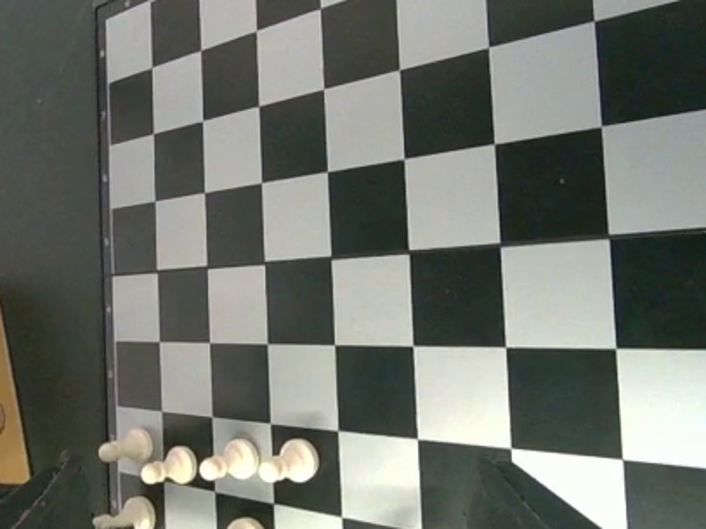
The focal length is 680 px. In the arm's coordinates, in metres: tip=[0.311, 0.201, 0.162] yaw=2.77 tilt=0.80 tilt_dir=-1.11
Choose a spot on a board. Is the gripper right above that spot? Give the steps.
Board: pixel (444, 210)
Spot straight below the gripper: (552, 391)
Error right in the image ≈ -0.033 m
Error up in the image ≈ 0.058 m
Image right, in the arm's axes = (cos(yaw), sin(yaw)) = (cos(2.77), sin(2.77)) = (-0.932, 0.363)
Image up, in the arm's axes = (-sin(yaw), cos(yaw)) = (-0.363, -0.932)
Move = error right × image right + error up × image up = -0.033 × (-0.932, 0.363) + 0.058 × (-0.363, -0.932) = (0.010, -0.066) m
Goal = tip + move = (0.311, 0.201) + (0.010, -0.066) = (0.321, 0.135) m
Distance to move = √(0.010² + (-0.066)²) = 0.067 m
Lined up (within 0.02 m)? 0.067 ≥ 0.02, so no
